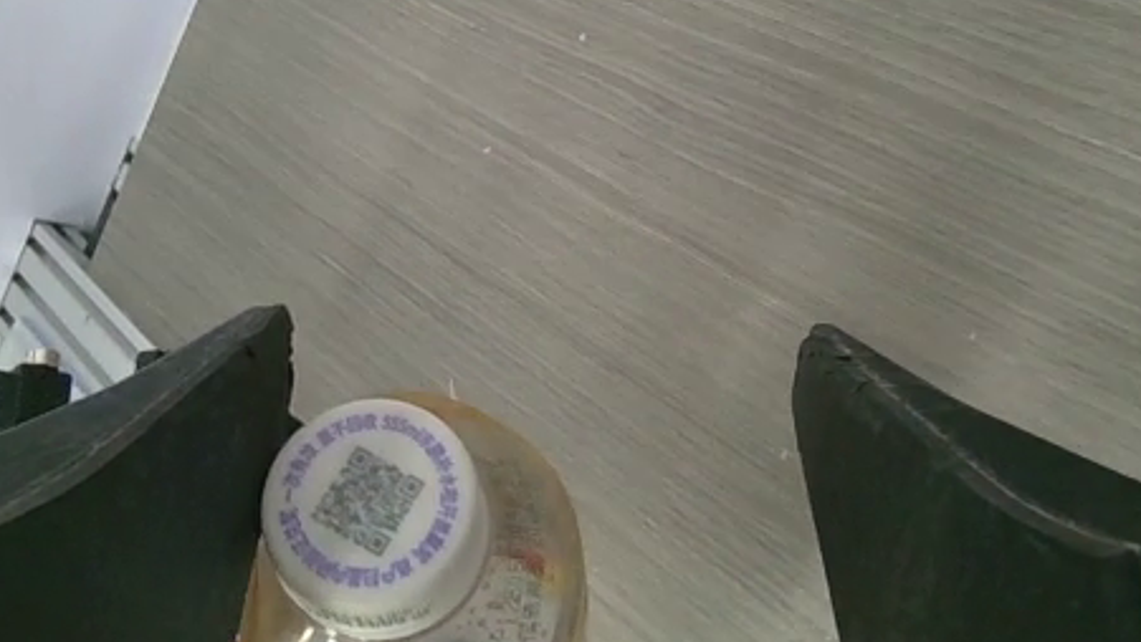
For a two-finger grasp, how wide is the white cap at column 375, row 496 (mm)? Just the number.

28

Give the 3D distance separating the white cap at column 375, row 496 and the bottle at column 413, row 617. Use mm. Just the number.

16

